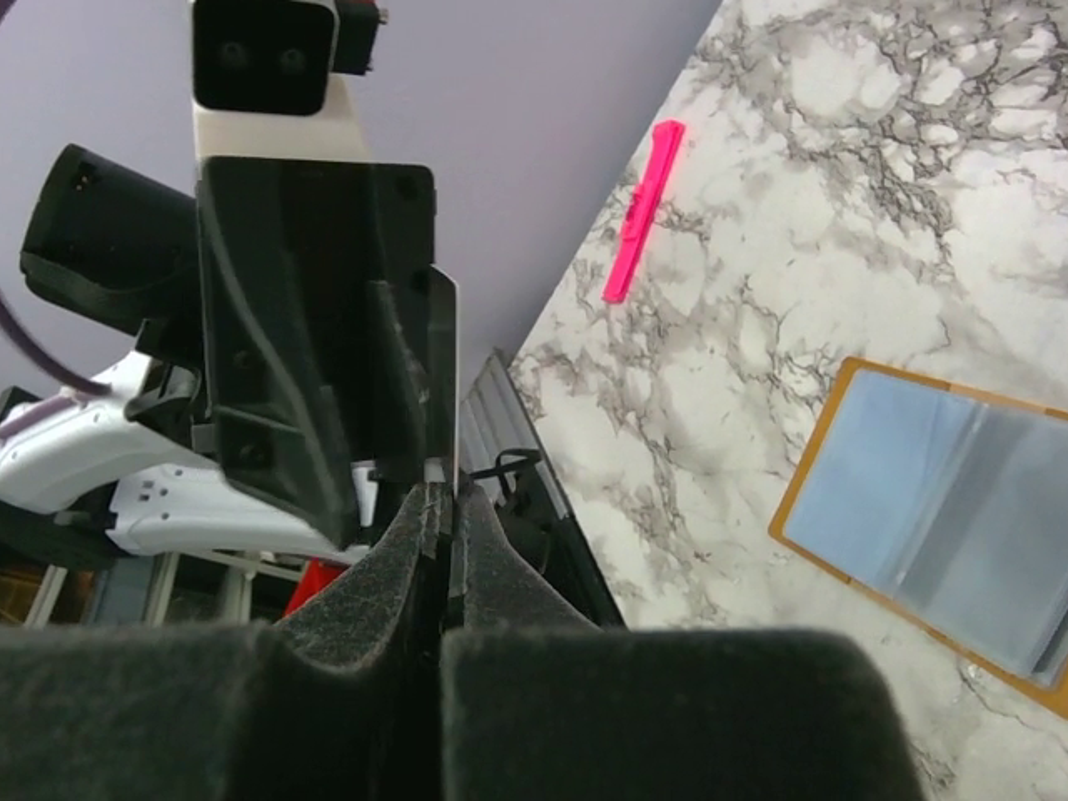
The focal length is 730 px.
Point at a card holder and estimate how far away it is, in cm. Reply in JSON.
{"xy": [963, 496], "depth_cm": 29.5}
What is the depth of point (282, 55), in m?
0.221
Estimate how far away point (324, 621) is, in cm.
7.8
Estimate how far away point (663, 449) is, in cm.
49.7
